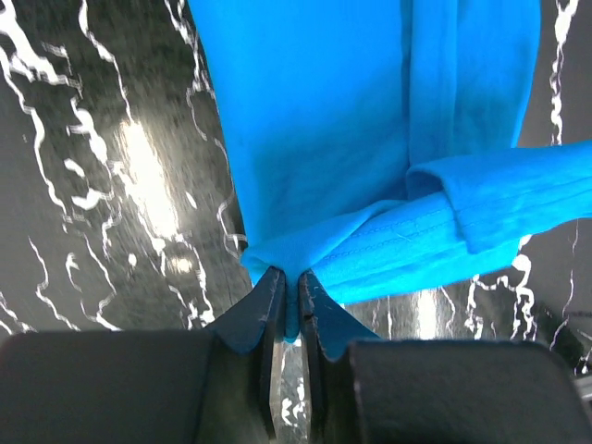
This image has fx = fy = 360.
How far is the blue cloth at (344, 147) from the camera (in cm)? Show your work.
Actual size ≈ 19.4 cm
Opposite edges: (231, 171), (525, 111)
Size in the image = √((525 - 231)² + (171 - 111)²) = 300 px
Depth = focal length × actual size / size in the image = 360 × 19.4 / 300 = 23.3 cm
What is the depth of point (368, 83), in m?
0.21
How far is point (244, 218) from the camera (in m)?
0.24
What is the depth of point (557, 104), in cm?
25.1
